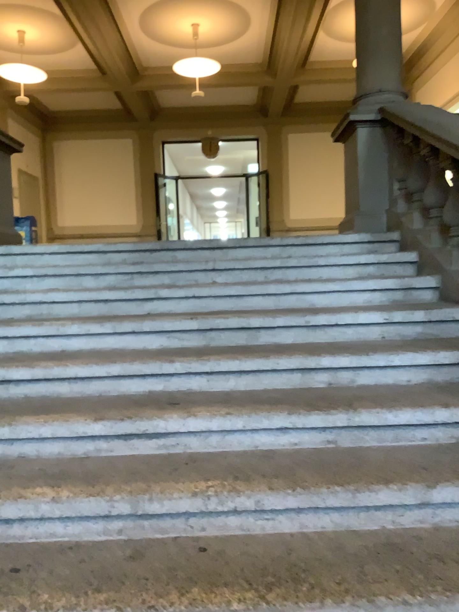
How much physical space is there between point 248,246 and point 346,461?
1.92 metres

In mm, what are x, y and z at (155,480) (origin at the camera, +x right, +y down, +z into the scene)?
(-242, 599, 1696)

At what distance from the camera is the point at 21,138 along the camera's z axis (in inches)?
179

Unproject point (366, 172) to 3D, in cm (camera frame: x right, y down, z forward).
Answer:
(106, -99, 398)

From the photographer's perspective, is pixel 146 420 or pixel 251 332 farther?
pixel 251 332

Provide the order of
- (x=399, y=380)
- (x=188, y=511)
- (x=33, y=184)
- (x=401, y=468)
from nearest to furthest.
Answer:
(x=188, y=511) → (x=401, y=468) → (x=399, y=380) → (x=33, y=184)

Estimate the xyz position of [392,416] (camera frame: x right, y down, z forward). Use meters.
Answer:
(0.62, 0.44, 1.93)

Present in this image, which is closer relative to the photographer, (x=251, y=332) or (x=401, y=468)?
(x=401, y=468)

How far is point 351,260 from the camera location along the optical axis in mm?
3174

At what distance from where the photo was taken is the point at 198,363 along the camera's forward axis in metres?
2.33

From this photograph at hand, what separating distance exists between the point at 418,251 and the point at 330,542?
219 centimetres

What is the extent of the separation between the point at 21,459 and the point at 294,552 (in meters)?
1.03

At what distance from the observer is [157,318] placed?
2.68m

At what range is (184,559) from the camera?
148 centimetres

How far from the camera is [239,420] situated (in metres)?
1.94

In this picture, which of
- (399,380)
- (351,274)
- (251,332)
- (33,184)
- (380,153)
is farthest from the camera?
(33,184)

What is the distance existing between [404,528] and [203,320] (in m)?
1.39

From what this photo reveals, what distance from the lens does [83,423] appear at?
1956 mm

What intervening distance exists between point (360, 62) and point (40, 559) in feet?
13.1

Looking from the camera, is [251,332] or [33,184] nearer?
[251,332]

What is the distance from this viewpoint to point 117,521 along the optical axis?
1.62 meters

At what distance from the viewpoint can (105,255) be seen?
3.57m

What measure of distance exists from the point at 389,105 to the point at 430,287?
4.27ft
